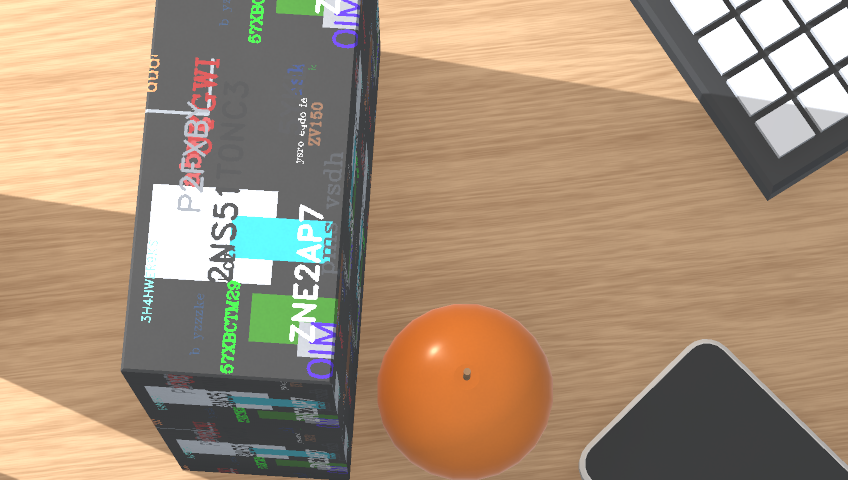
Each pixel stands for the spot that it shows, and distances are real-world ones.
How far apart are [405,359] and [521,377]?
0.04m

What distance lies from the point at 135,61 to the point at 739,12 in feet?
0.75

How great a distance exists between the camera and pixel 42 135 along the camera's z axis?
3.047 ft

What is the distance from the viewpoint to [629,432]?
89.4cm

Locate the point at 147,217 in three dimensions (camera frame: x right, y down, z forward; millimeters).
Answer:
(-81, -7, 719)

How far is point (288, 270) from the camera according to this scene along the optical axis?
71.5 centimetres

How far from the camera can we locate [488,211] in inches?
36.31

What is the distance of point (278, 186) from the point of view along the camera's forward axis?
72.1 centimetres

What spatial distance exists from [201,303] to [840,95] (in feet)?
1.01

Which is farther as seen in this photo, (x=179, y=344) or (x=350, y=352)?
(x=350, y=352)

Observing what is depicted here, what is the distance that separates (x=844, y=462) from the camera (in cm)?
89.4

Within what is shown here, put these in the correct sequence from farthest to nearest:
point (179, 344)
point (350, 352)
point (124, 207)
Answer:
point (124, 207) → point (350, 352) → point (179, 344)

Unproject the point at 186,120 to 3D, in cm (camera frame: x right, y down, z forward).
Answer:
(-7.0, -3.5, 72.6)

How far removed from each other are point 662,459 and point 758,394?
1.69 inches

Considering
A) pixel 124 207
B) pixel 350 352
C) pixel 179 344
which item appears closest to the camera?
pixel 179 344

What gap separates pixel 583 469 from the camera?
35.10 inches

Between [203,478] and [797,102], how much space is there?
0.26 m

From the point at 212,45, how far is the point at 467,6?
227 mm

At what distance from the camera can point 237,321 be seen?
0.71m

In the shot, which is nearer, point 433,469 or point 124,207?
point 433,469

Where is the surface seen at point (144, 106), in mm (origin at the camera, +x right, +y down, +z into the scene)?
(-106, -51, 932)

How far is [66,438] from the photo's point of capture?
90.1 cm

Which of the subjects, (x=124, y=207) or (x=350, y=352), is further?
(x=124, y=207)
